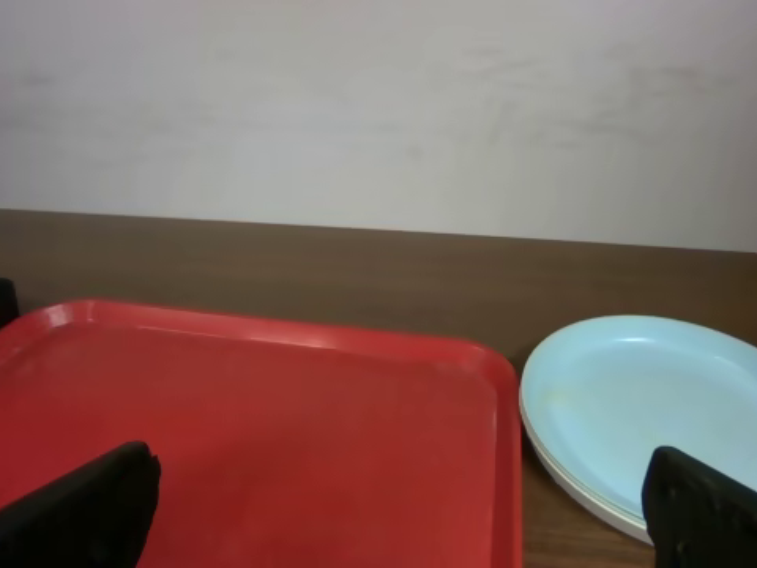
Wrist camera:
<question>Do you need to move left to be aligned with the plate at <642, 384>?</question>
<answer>no</answer>
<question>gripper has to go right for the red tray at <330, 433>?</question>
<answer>no</answer>
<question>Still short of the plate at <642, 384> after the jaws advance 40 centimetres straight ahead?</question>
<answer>no</answer>
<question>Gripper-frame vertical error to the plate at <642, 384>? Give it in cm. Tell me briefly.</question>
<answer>Go 14.7 centimetres down.</answer>
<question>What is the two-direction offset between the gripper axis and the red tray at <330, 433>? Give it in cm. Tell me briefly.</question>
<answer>You'd move 4.5 centimetres left and 15.5 centimetres down.</answer>
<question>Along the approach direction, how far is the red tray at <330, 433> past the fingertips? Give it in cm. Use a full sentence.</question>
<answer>The forward offset of the red tray at <330, 433> from the gripper's fingertips along the tool axis is 18.9 centimetres.</answer>
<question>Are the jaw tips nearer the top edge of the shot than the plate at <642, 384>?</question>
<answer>No.</answer>
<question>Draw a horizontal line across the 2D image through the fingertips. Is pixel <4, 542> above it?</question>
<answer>No.</answer>
